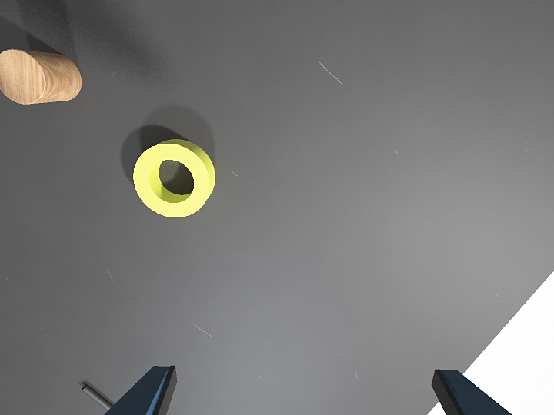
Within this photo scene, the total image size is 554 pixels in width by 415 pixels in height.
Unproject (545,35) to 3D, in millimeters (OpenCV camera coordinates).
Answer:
(173, -111, 223)

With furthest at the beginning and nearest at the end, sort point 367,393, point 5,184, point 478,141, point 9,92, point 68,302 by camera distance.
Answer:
1. point 367,393
2. point 68,302
3. point 5,184
4. point 478,141
5. point 9,92

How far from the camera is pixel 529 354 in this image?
4.549 ft

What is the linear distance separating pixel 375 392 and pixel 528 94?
282 millimetres

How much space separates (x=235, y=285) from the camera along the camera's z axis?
29.4 cm

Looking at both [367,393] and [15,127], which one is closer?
[15,127]

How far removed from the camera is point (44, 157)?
10.27 inches

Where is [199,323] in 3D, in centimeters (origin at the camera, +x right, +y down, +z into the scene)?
(-6.9, 10.3, 30.9)

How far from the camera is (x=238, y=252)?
0.283 m

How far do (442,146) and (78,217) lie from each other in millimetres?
283

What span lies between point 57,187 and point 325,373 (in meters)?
0.281

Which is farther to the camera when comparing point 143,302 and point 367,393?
point 367,393

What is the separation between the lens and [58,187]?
0.269 meters

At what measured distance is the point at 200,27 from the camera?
0.227 metres

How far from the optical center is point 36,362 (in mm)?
331

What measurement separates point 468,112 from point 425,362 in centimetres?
22.1

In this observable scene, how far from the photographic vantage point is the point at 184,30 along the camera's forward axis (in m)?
0.228

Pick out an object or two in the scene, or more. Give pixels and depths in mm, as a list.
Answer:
- cylinder (38, 77): 204 mm
